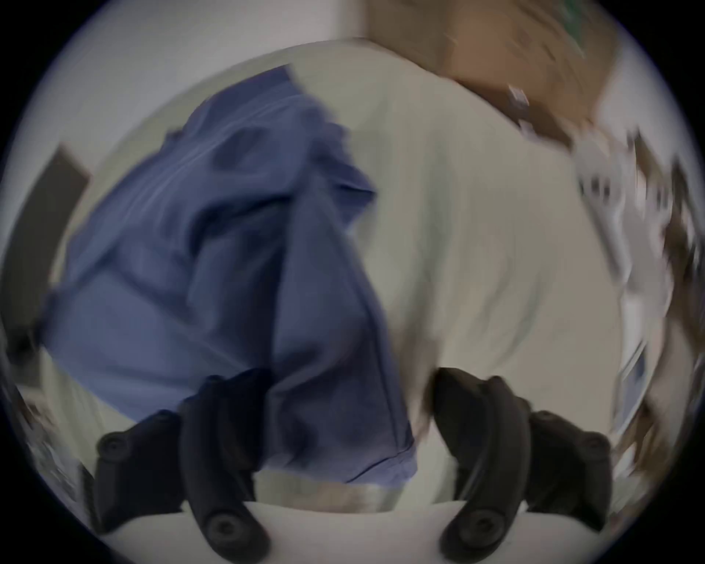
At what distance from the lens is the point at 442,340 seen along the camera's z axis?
0.091 m

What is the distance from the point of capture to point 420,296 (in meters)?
0.097

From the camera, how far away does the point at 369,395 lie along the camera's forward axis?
0.073 metres

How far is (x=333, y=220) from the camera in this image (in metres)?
0.095

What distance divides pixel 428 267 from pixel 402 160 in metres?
0.077

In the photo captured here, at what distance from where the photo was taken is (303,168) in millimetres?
102

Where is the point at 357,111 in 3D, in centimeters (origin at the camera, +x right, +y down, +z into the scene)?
(0.4, -14.9, 14.3)

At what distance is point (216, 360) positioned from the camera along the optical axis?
3.43 inches

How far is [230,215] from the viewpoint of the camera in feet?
0.339

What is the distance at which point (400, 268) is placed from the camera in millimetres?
101

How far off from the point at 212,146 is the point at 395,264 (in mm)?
164

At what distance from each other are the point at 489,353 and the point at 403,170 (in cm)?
11.9

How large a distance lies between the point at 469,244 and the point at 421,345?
0.063 m

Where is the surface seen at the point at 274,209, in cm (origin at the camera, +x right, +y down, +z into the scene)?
(-4.2, -3.9, 10.2)

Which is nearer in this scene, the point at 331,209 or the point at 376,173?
the point at 331,209

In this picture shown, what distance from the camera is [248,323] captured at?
0.287 ft

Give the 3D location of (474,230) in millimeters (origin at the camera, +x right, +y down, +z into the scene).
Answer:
(72, -31, 107)

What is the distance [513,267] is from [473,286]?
35mm

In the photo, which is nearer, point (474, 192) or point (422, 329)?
point (422, 329)

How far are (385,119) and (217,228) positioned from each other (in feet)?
0.500
